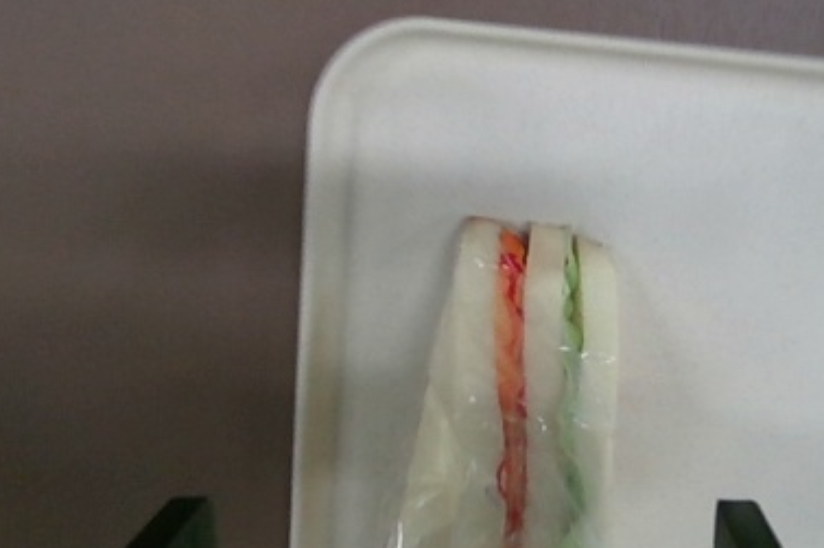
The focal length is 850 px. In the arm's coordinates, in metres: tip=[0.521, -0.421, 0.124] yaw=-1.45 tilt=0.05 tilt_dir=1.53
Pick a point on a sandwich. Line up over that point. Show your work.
Sandwich: pixel (525, 470)
Where the gripper would land: (505, 374)
Offset right in the picture ≈ 0.007 m
Offset up in the picture ≈ -0.023 m
Picture right, in the arm's axes = (cos(yaw), sin(yaw)) = (cos(-1.45), sin(-1.45)) = (0.121, -0.993)
Picture up, in the arm's axes = (-sin(yaw), cos(yaw)) = (0.993, 0.121)
Move = offset right · picture right + offset up · picture up = 0.007 · (0.121, -0.993) + (-0.023) · (0.993, 0.121) = (-0.022, -0.010) m
Goal = tip + move = (0.521, -0.421) + (-0.022, -0.010) = (0.499, -0.431) m
Length of the move = √((-0.022)² + (-0.010)²) = 0.024 m
Lined up before moving (within 0.02 m)? 0.024 ≥ 0.02, so no
